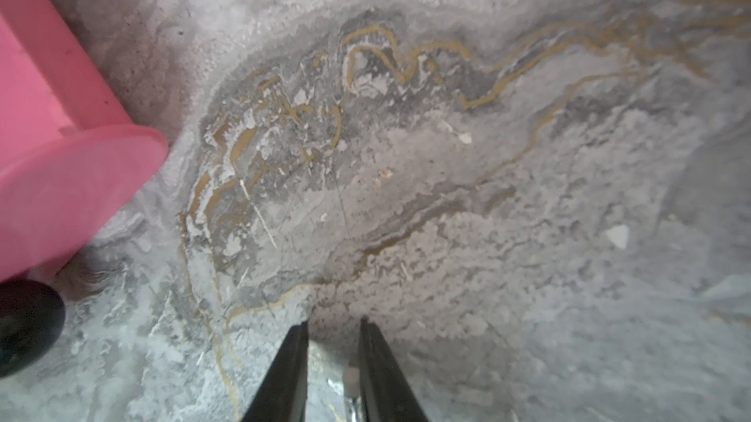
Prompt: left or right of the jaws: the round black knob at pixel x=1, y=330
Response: left

